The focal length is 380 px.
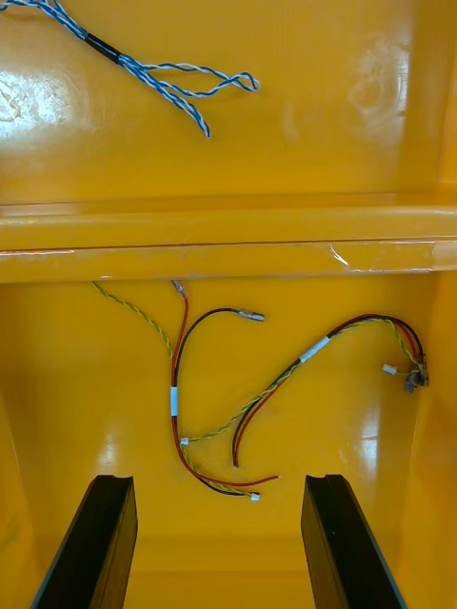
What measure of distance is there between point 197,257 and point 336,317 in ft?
0.392

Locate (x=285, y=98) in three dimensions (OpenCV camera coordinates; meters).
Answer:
(0.037, -0.116, 0.211)

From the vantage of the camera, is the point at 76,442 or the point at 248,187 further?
the point at 76,442

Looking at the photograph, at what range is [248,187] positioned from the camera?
22.5 centimetres

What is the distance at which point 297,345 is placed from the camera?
255 millimetres

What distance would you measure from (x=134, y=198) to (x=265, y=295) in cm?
10.2

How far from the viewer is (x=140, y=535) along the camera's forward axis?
303mm

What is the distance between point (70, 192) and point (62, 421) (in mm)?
163

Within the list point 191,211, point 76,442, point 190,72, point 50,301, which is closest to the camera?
point 191,211

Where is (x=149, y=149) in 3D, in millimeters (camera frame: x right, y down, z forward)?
(-41, -90, 219)

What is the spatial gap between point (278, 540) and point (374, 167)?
0.290 meters

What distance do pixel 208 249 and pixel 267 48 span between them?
0.123 meters

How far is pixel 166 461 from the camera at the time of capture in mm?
282

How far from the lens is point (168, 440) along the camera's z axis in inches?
10.89

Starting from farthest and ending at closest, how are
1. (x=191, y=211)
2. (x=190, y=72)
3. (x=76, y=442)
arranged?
(x=76, y=442), (x=190, y=72), (x=191, y=211)

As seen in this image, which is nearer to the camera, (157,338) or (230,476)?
(157,338)

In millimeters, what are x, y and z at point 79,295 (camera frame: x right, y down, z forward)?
(-92, -6, 246)

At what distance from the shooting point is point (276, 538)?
0.993 ft

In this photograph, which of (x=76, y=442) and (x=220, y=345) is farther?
(x=76, y=442)

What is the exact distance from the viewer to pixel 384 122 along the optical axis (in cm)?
21.4

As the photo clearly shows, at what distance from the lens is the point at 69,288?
245 mm

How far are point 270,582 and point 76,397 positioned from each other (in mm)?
225

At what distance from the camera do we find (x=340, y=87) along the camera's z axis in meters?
0.209
